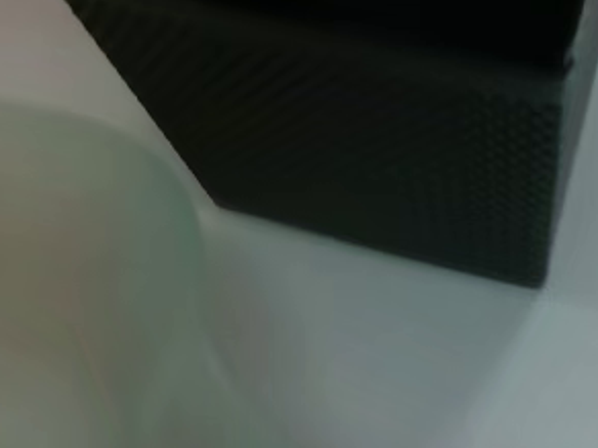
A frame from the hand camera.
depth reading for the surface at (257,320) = 25.8 cm
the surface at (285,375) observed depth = 25.4 cm
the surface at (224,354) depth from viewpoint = 25.7 cm
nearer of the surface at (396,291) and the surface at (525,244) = The surface at (525,244)
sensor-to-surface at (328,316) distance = 25.6 cm
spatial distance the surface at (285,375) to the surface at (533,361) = 4.9 cm
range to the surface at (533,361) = 24.6 cm
